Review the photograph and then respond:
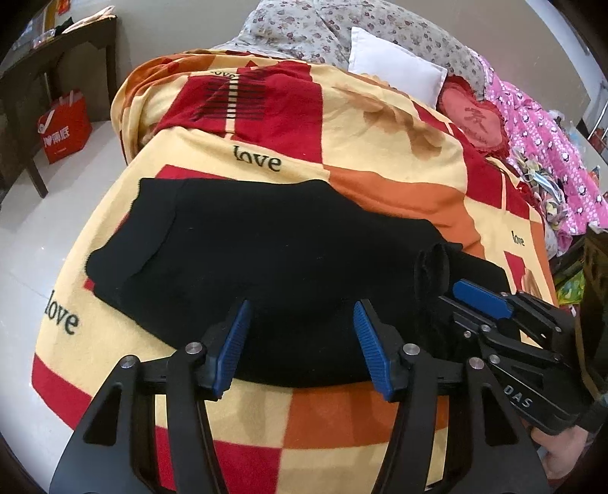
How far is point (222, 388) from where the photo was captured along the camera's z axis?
66 millimetres

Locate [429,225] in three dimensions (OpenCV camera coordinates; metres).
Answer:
(0.132, -0.024, 0.216)

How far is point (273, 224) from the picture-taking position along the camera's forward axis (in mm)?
167

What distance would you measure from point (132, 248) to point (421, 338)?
8.96 inches

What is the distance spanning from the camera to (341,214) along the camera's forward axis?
0.593ft

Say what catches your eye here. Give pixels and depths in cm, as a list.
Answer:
- black knit pants (265, 247): 16.0 cm
- fleece blanket (380, 160): 29.5 cm

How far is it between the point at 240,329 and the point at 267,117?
0.285 metres

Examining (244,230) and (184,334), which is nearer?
(184,334)

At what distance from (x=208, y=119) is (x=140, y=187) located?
0.509 feet

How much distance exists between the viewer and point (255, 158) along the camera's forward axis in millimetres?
226

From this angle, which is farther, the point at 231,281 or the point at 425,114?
the point at 425,114

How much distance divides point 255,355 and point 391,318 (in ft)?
0.331

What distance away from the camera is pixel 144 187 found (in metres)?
0.167

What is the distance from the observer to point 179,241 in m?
0.152

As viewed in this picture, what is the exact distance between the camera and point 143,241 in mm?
146

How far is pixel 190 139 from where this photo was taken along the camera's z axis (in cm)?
24.0

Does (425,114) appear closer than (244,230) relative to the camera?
No

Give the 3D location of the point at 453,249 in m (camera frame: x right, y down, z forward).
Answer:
(0.133, 0.001, 0.174)
